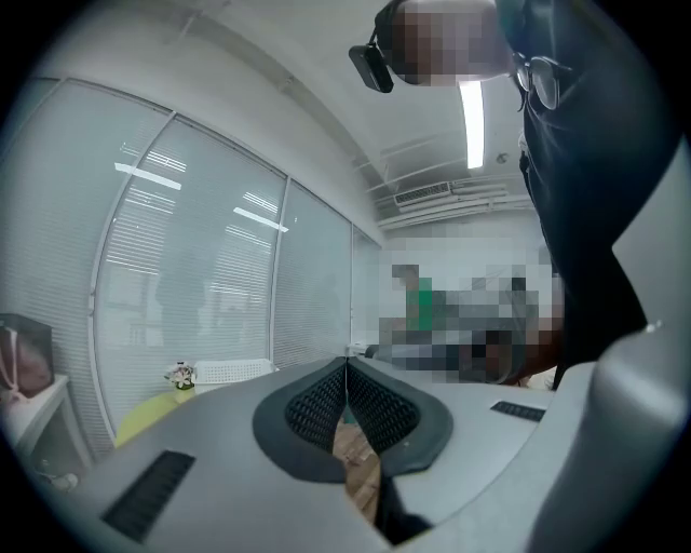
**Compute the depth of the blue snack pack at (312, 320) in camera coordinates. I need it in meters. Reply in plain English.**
There isn't a blue snack pack in this view.

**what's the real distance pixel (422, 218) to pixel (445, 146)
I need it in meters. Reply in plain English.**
A string stretched from pixel (422, 218) to pixel (445, 146) would measure 1.14 m.

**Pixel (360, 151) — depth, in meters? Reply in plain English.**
The camera is separated from pixel (360, 151) by 2.05 m.

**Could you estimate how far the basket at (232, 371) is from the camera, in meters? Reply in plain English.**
By my estimate, the basket at (232, 371) is 0.62 m from the camera.

